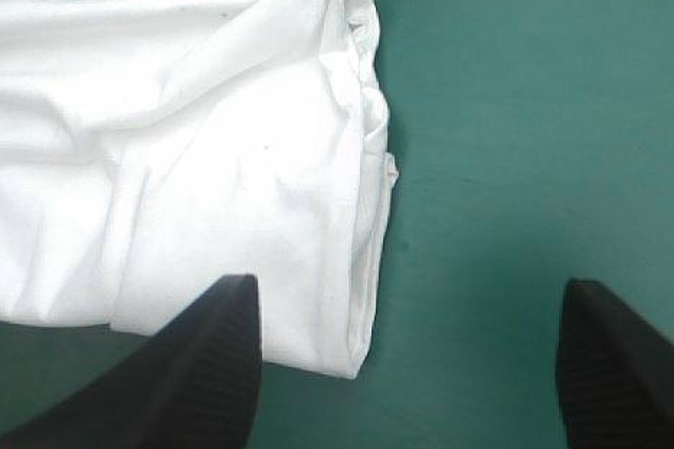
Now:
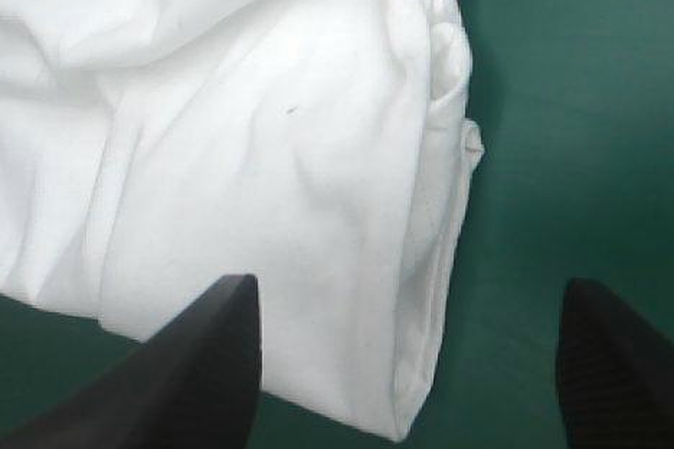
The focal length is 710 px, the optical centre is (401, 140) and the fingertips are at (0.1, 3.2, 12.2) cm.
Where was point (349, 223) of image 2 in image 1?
[315, 216]
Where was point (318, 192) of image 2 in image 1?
[293, 196]
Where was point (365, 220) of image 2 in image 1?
[327, 212]
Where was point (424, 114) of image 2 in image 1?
[362, 142]
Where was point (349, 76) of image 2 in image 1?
[307, 121]
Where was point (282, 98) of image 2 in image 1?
[260, 139]
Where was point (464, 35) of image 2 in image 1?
[382, 94]
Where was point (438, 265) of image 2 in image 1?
[371, 255]
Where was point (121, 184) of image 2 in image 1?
[131, 211]
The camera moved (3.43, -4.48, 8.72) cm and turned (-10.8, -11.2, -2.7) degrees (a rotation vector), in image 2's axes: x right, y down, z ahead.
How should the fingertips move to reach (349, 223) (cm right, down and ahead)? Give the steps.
In image 1: (315, 216)
Lens distortion: small
Without the rotation = (315, 216) rotated by (10.8, 11.2, 2.7) degrees = (454, 80)
Disparity in y = 80 - 223 = -143 px
Pixels from centre = 80 - 140 = -60 px
Depth = (focal length * move down - pixels from centre * move ahead) / disparity = (710 * (-4.48) - (-60) * 8.72) / (-143) = (-3180.8 - (-523.2)) / (-143) = -2657.6 / (-143) = 18.6 cm
Right of the camera = (x - centre x) * depth / focal length = (349 - 401) * 18.6 / 710 = -1.4 cm
Down from the camera = (y - centre y) * depth / focal length = (223 - 140) * 18.6 / 710 = 2.2 cm
Offset = (right, down, depth) - fingertips = (-1.4, 2.2, 18.6) - (0.1, 3.2, 12.2) = (-1.5, -1.0, 6.4) cm
Between the fingers? no
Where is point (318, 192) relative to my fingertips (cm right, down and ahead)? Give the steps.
In image 1: (293, 196)
Lens distortion: small
Without the rotation = (293, 196) rotated by (10.8, 11.2, 2.7) degrees = (434, 60)
Disparity in y = 60 - 192 = -132 px
Pixels from centre = 60 - 140 = -80 px
Depth = (focal length * move down - pixels from centre * move ahead) / disparity = (710 * (-4.48) - (-80) * 8.72) / (-132) = (-3180.8 - (-697.6)) / (-132) = -2483.2 / (-132) = 18.8 cm
Right of the camera = (x - centre x) * depth / focal length = (318 - 401) * 18.8 / 710 = -2.2 cm
Down from the camera = (y - centre y) * depth / focal length = (192 - 140) * 18.8 / 710 = 1.4 cm
Offset = (right, down, depth) - fingertips = (-2.2, 1.4, 18.8) - (0.1, 3.2, 12.2) = (-2.3, -1.8, 6.6) cm
Between the fingers? no
